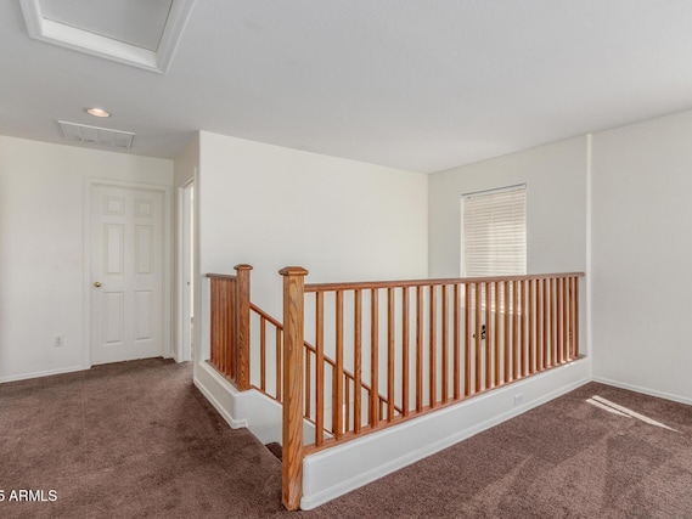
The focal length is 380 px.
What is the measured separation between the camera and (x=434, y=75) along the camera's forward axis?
2.25m

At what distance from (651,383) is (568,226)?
4.72 feet

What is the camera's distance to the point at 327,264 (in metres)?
3.99

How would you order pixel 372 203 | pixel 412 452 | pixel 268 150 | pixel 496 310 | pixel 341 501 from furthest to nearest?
1. pixel 372 203
2. pixel 268 150
3. pixel 496 310
4. pixel 412 452
5. pixel 341 501

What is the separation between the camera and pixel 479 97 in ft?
8.33

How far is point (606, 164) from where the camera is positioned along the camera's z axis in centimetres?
317

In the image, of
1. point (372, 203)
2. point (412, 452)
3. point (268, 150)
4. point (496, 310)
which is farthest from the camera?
point (372, 203)

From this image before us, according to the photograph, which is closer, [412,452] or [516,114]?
[412,452]

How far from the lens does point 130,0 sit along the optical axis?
172 cm

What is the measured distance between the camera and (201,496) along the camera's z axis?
5.97 ft

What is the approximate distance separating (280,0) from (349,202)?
263cm

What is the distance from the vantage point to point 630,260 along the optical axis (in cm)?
304

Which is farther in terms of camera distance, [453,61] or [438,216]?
[438,216]

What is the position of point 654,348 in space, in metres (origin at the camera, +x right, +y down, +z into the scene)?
(2.48, 0.71, 2.92)

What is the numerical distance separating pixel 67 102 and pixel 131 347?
8.38 ft

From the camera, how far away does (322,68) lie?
2.18 meters

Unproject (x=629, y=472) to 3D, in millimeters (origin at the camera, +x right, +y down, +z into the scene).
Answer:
(1497, 1123, 1930)

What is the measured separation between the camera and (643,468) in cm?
196

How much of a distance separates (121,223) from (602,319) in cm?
484

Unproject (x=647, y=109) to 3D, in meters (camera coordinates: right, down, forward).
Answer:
(2.24, -1.11, 2.71)

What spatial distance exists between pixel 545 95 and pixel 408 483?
2536 millimetres

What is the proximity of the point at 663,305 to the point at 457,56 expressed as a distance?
2.54 m

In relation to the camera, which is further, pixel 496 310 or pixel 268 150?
pixel 268 150
